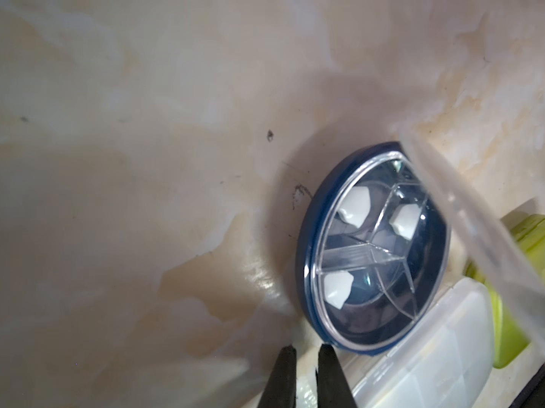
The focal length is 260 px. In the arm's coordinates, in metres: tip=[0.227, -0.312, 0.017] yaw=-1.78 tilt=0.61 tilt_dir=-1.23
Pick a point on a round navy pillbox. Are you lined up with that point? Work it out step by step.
Round navy pillbox: at (370, 251)
Where the gripper would land, going straight down: (295, 357)
Error right in the image ≈ 0.031 m
Error up in the image ≈ 0.037 m
Image right, in the arm's axes = (cos(yaw), sin(yaw)) = (cos(-1.78), sin(-1.78)) = (-0.208, -0.978)
Image up, in the arm's axes = (-sin(yaw), cos(yaw)) = (0.978, -0.208)
Move = error right · image right + error up · image up = 0.031 · (-0.208, -0.978) + 0.037 · (0.978, -0.208) = (0.030, -0.038) m
New position = tip + move = (0.227, -0.312) + (0.030, -0.038) = (0.257, -0.350) m
Length of the move = √(0.030² + (-0.038)²) = 0.048 m
Lined up (within 0.02 m)? 0.048 ≥ 0.02, so no
